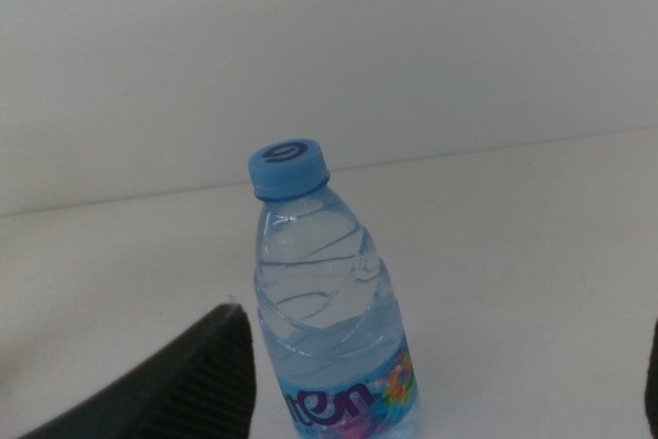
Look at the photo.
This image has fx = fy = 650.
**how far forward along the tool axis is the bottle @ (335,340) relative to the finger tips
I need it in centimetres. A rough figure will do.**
14

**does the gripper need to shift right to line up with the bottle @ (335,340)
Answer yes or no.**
No

